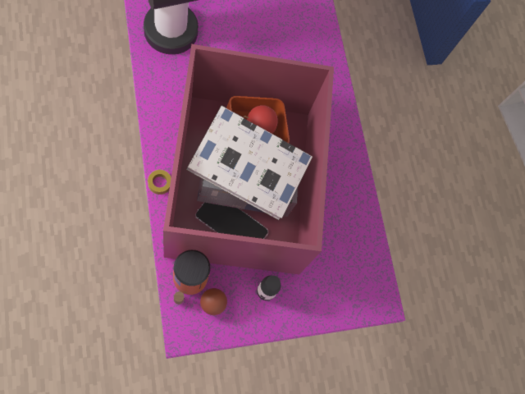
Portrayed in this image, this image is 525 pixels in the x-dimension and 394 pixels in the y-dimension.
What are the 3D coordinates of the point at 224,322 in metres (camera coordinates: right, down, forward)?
(-0.081, 0.266, 1.381)

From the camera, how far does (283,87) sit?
1.445 m

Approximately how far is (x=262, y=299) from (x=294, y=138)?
391 mm

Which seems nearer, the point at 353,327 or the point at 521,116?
the point at 353,327

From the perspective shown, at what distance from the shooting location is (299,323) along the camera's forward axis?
1.402 metres

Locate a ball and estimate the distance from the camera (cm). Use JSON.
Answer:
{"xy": [213, 301], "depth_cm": 133.5}

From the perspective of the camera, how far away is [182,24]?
4.933ft

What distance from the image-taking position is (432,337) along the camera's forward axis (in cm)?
222.4

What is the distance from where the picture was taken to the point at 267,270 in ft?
4.685

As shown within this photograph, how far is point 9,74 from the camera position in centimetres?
231.1

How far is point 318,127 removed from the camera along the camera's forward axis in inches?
54.76

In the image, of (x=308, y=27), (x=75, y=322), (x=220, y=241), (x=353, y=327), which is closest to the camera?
(x=220, y=241)

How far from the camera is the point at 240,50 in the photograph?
159.3cm

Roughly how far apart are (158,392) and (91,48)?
1.252m

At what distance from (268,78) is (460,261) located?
1.248m

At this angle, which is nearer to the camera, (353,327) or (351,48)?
(353,327)

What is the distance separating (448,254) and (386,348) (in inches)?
16.34

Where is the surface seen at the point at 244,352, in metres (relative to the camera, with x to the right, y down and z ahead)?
(-0.058, 0.508, 2.121)
